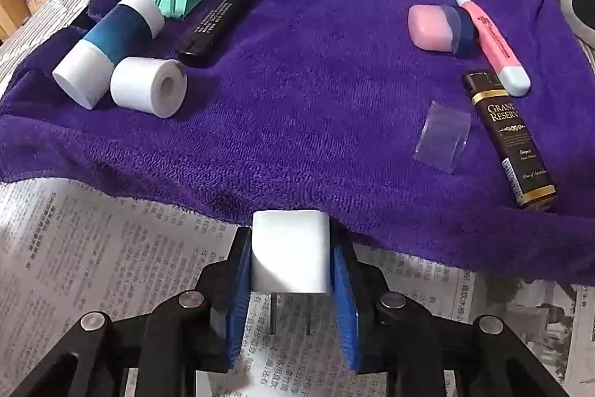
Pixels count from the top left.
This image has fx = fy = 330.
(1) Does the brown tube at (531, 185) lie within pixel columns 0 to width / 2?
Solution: no
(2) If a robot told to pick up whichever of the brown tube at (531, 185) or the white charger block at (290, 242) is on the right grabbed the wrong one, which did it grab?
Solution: the white charger block
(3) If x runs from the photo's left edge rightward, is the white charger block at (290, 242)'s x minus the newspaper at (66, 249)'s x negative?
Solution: no
